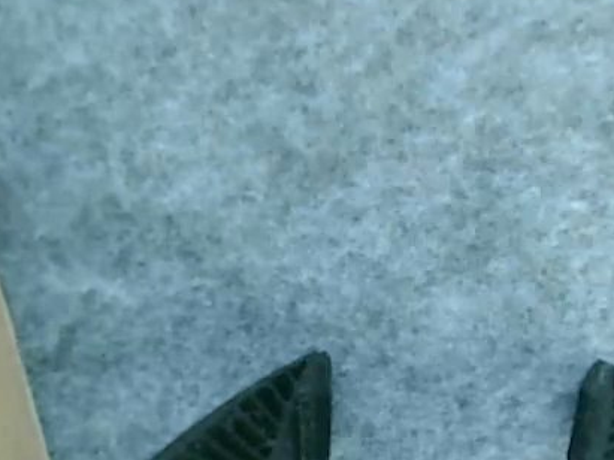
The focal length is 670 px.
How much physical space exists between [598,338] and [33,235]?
99mm

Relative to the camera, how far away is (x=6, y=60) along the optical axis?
12.0 centimetres

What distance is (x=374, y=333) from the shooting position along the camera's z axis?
4.59 inches

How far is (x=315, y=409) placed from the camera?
0.105 metres

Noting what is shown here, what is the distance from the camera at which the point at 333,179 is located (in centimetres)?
11.5

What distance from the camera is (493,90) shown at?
0.111 metres

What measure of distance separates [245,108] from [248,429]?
0.053m

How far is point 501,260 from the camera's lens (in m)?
0.113

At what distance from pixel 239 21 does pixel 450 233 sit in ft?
0.165

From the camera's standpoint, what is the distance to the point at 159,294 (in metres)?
0.120

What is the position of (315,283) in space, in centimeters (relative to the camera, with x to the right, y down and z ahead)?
(0.2, 0.9, 11.7)

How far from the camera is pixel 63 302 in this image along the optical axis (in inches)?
4.78

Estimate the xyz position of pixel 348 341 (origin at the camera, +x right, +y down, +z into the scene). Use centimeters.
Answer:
(0.7, 1.9, 11.7)

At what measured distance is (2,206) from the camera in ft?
0.399

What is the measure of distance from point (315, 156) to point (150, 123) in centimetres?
2.9

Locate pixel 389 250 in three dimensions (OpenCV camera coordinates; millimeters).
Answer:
(14, 3, 115)

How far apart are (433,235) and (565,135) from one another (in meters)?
0.028

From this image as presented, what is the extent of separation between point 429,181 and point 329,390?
3.9cm
